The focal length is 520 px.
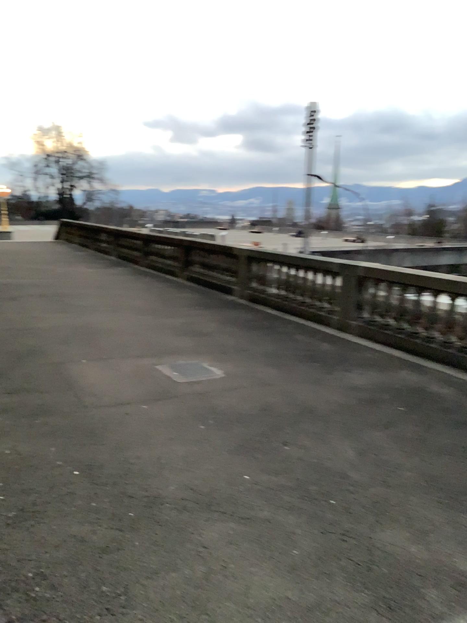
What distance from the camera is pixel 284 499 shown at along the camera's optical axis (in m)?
3.15

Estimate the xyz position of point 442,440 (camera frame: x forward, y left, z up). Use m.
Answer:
(4.14, -1.68, -1.09)

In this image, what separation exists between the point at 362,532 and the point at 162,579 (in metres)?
1.13

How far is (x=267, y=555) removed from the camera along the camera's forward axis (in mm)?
2627

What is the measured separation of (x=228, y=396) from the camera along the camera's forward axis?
4.84 metres

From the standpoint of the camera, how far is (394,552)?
2.71 meters

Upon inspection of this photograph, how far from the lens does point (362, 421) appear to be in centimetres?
442

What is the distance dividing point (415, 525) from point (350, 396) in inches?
80.9

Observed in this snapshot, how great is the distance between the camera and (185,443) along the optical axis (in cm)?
383

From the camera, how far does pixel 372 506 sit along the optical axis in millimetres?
3135

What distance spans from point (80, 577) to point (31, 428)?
1780mm

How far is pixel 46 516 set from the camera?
9.32 feet

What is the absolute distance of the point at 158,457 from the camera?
3.58 m

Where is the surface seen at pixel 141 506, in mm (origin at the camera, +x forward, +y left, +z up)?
(2977, 526, -1158)

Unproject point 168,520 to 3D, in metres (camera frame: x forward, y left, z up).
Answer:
(2.86, 0.36, -1.19)

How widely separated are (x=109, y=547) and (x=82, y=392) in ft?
7.60
